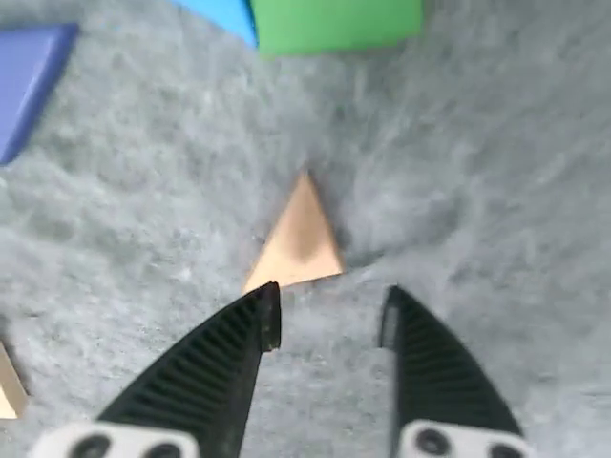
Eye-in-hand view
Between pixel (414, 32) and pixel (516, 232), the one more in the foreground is pixel (414, 32).
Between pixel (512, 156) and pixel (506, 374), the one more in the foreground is pixel (512, 156).
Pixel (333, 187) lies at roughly 12.6 cm from the camera.
